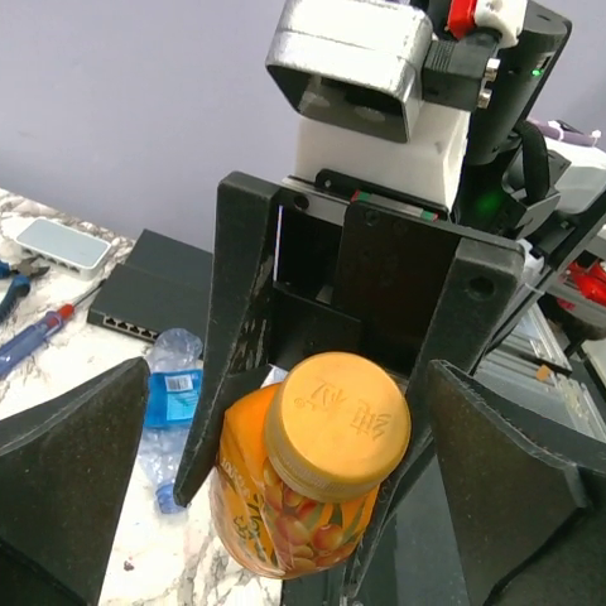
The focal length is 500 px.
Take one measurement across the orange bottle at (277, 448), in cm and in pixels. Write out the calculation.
Physical size ≈ 5.8 cm
Opposite edges: (225, 422), (376, 499)
Size in the image = √((376 - 225)² + (499 - 422)²) = 169 px
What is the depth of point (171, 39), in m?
0.62
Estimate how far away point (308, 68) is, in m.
0.13
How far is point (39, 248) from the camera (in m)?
0.63
